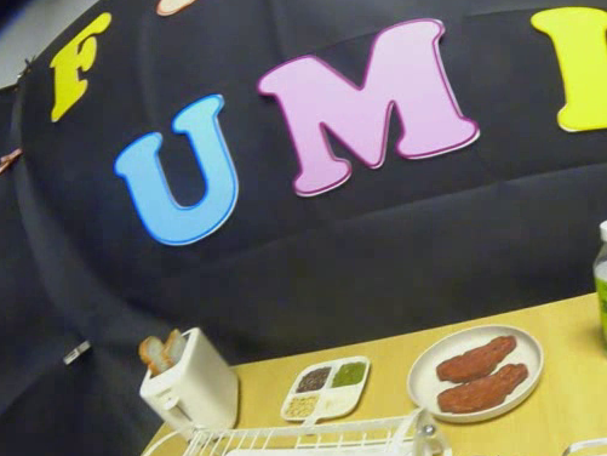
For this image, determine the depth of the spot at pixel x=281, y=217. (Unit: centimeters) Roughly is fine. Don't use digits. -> Seventy-nine centimetres.
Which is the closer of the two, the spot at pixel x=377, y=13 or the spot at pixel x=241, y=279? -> The spot at pixel x=377, y=13.
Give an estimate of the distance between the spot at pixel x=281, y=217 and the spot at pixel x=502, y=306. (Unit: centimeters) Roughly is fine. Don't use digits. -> Forty-eight centimetres.
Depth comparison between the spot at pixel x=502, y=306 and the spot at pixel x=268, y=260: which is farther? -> The spot at pixel x=268, y=260.
